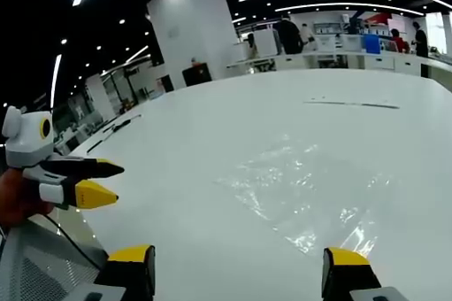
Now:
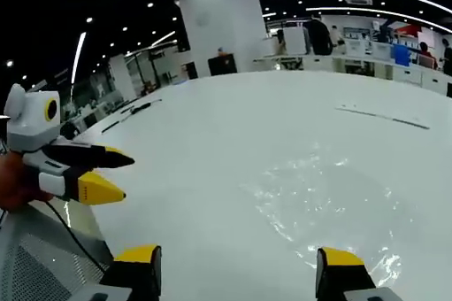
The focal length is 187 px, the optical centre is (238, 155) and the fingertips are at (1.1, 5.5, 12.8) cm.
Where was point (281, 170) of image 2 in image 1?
[256, 162]
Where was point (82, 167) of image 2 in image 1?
[78, 177]
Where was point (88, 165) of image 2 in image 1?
[83, 175]
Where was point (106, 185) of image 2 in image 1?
[100, 189]
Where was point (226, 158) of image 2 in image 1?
[206, 158]
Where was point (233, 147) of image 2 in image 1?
[211, 148]
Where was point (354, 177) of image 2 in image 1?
[326, 161]
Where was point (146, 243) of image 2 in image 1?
[140, 243]
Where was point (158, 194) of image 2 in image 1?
[148, 197]
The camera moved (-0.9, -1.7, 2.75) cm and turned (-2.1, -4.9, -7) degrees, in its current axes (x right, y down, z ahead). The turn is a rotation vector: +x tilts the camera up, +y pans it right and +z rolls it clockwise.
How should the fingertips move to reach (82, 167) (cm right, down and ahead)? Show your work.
Same point in image 1: (78, 177)
Lens distortion: too large to triangulate
Estimated depth ~ 19.0 cm
Right of the camera ~ -21.3 cm
Down from the camera ~ 1.7 cm
Offset = (right, down, depth) - fingertips = (-21.3, 1.7, 19.0) - (1.1, 5.5, 12.8) = (-22.4, -3.8, 6.2) cm
Between the fingers? no
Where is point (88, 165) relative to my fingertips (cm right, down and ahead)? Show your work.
Same point in image 1: (83, 175)
Lens distortion: too large to triangulate
Estimated depth ~ 19.7 cm
Right of the camera ~ -20.6 cm
Down from the camera ~ 1.3 cm
Offset = (right, down, depth) - fingertips = (-20.6, 1.3, 19.7) - (1.1, 5.5, 12.8) = (-21.7, -4.2, 6.9) cm
Between the fingers? no
